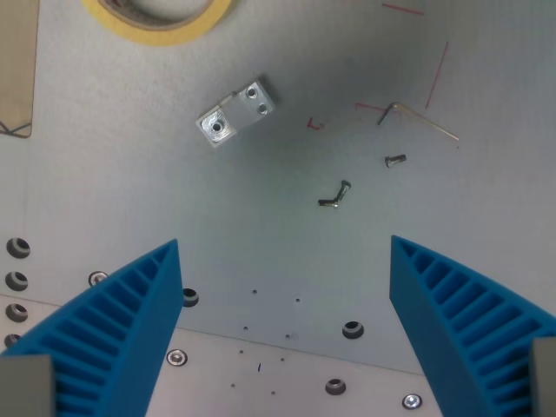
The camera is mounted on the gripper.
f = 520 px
Operator: What margin of depth does the thin hex key seen at column 422, row 117 have over the yellow tape roll seen at column 165, row 31?
Robot: 6.8 cm
Operator: How much distance separates the camera from the short bolt seen at column 395, row 160?
Robot: 38.2 cm
Operator: Which is closest to the camera between the point at column 416, row 34 and the point at column 80, row 290?
Robot: The point at column 416, row 34
Operator: how far behind the small shiny metal bracket seen at column 236, row 112, depth-wise, is the point at column 51, row 265?
Robot: 7.5 cm
Operator: From the viewpoint of this shot, is the tiny bent screw seen at column 344, row 188 under 20 cm away? (Y/N)
Robot: N
Operator: Check if the point at column 389, row 18 is closer to camera than the point at column 453, row 229. (Y/N)
Robot: Y
